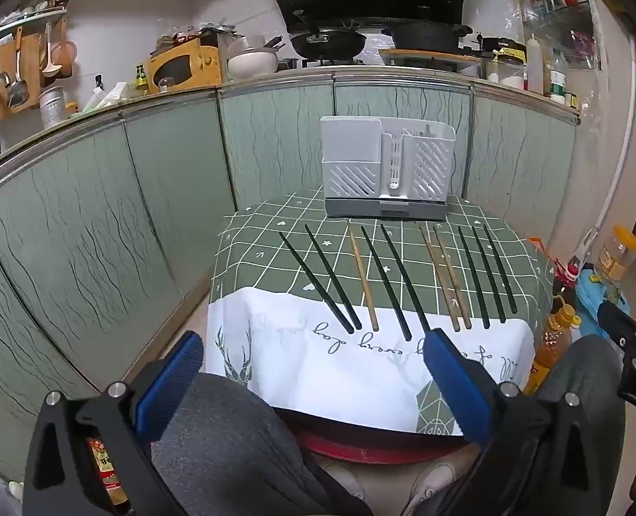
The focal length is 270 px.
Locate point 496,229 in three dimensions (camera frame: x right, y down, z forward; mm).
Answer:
(363, -58, 451)

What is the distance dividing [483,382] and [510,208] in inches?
37.92

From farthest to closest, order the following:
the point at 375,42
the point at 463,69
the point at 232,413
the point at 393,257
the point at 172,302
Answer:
the point at 375,42 → the point at 463,69 → the point at 172,302 → the point at 393,257 → the point at 232,413

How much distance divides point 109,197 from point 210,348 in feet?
1.581

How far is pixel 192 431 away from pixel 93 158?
2.123 ft

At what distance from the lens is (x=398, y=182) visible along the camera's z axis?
17.99 inches

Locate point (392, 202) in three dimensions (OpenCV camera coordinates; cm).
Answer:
(13.5, -10.2, 46.6)

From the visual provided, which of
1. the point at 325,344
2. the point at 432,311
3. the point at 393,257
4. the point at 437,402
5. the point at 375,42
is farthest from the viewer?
the point at 375,42

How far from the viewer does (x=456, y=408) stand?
0.242 feet

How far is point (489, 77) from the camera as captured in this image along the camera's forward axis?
0.655 metres

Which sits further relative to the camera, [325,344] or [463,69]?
[463,69]

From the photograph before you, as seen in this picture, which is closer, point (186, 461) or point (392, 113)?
point (186, 461)

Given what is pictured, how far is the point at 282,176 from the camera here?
974 millimetres

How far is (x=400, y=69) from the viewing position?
0.644 metres

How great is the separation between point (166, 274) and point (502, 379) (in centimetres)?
88.5

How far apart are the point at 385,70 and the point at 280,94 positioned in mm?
363

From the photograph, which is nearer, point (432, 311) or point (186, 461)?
point (186, 461)

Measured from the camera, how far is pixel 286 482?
0.508 ft

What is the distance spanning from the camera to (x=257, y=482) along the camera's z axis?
142 millimetres

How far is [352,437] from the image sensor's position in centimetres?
31.4

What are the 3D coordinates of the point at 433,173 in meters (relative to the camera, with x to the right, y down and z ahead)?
(0.210, -0.153, 0.434)

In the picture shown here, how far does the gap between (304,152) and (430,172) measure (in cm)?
57.2

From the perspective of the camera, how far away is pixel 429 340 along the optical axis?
10.6 centimetres
